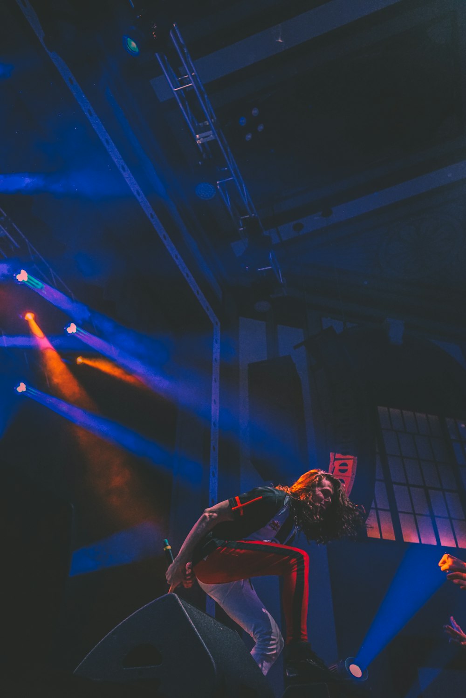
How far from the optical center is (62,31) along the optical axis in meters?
3.57

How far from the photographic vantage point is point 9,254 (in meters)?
5.13

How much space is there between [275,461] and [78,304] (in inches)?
119

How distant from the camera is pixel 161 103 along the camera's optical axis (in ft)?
17.9

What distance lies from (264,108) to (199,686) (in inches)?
225

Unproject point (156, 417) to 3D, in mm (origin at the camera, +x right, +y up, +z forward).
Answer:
(-917, -822, 5715)

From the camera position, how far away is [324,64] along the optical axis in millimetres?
5316

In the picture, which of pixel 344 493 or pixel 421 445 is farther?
pixel 421 445

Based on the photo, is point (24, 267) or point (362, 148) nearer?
point (24, 267)

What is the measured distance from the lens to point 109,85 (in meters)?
4.56

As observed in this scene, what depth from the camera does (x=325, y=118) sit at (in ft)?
19.1

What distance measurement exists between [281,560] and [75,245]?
4475 mm

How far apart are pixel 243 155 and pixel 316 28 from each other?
1.58m

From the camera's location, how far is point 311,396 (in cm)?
684

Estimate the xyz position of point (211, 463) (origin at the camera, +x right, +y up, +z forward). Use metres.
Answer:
(-0.24, -1.29, 5.35)

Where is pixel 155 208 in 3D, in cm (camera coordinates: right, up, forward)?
(-85, 155, 527)

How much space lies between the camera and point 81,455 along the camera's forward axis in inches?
212

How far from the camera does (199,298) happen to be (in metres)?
6.16

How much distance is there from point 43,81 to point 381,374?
603 cm

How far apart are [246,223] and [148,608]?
5013 mm

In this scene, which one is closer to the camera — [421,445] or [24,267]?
[24,267]

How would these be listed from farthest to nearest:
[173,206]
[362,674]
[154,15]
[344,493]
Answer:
[173,206]
[154,15]
[344,493]
[362,674]

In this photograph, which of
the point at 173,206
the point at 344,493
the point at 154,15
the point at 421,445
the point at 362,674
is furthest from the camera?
the point at 421,445
